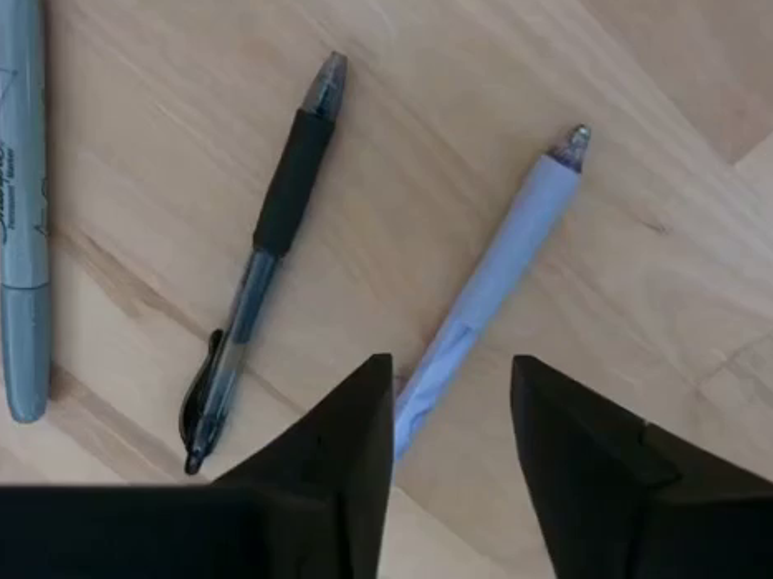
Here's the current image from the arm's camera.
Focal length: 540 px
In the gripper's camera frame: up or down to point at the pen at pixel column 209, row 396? down
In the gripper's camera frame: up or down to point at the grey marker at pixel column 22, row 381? down
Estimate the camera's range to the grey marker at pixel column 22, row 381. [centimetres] 17.2
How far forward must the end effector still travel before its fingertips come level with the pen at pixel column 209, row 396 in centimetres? 5.2
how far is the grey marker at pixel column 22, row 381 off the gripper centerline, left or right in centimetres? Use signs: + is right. -13.3
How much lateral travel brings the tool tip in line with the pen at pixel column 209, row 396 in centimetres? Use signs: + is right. -7.2
